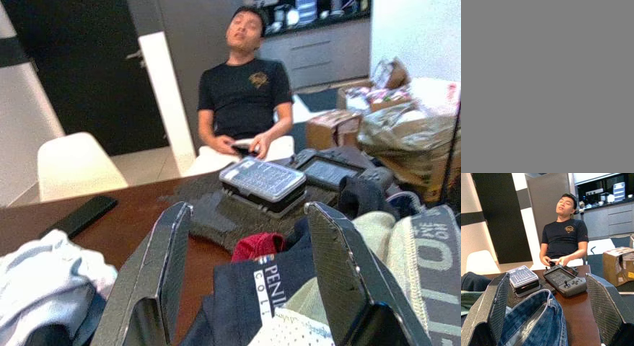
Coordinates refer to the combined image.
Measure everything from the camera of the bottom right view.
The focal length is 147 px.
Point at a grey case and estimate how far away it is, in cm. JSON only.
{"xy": [524, 279], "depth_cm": 49.8}
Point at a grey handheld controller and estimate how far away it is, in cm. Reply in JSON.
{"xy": [564, 279], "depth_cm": 49.3}
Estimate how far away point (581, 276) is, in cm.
53.9
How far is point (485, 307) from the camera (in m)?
0.07
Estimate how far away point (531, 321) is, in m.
0.26
